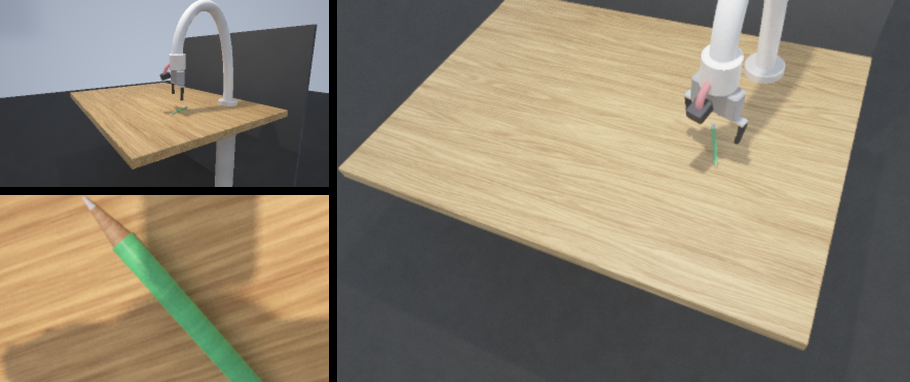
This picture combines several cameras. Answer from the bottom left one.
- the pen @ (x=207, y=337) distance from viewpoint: 13.9 centimeters
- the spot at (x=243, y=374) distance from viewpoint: 14.2 centimeters
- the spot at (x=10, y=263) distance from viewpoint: 14.9 centimeters
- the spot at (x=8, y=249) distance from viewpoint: 14.8 centimeters
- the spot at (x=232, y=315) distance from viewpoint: 14.5 centimeters
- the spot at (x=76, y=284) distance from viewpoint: 14.9 centimeters
